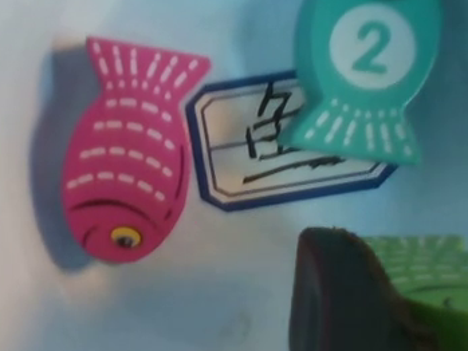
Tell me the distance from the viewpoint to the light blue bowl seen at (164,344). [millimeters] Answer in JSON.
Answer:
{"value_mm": 150}
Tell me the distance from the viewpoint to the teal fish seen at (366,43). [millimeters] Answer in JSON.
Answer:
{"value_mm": 144}
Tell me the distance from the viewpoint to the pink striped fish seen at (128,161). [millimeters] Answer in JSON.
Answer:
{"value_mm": 142}
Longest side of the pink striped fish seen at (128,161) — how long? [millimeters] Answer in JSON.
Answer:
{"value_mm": 38}
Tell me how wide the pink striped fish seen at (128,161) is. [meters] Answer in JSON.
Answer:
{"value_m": 0.021}
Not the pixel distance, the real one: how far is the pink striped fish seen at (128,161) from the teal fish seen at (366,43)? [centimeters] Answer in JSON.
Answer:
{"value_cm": 4.7}
